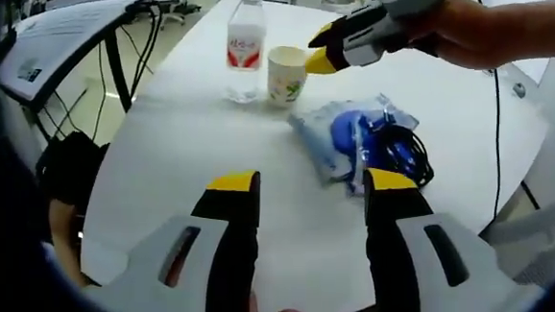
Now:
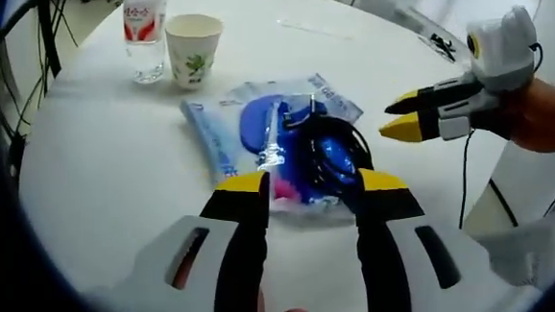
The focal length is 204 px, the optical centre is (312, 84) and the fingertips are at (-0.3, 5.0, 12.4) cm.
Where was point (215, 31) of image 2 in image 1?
[307, 60]
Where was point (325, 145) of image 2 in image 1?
[396, 146]
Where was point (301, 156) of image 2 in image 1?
[379, 155]
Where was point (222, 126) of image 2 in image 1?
[320, 135]
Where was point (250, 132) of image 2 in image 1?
[341, 138]
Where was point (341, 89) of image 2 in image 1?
[399, 105]
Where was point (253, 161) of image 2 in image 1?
[347, 161]
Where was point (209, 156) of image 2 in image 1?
[316, 159]
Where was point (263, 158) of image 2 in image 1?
[355, 158]
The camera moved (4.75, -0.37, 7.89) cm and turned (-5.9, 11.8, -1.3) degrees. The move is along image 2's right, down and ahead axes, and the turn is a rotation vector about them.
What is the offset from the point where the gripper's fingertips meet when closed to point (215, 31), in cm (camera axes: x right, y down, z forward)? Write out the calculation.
Match in image 1: (307, 60)
Lens distortion: too large to triangulate
Depth: about 22.8 cm
Right of the camera: about -12.1 cm
Down from the camera: about -6.7 cm
Offset = (right, down, depth) - fingertips = (-12.1, -6.7, 22.8) - (-0.3, 5.0, 12.4) = (-11.8, -11.7, 10.4) cm
Would closing now pinch that exact spot? no
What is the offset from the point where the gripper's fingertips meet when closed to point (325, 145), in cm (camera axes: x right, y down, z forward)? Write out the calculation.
Match in image 1: (396, 146)
Lens distortion: too large to triangulate
Depth: about 22.8 cm
Right of the camera: about 1.6 cm
Down from the camera: about 7.0 cm
Offset = (right, down, depth) - fingertips = (1.6, 7.0, 22.8) - (-0.3, 5.0, 12.4) = (1.9, 2.0, 10.4) cm
Would closing now pinch that exact spot? no
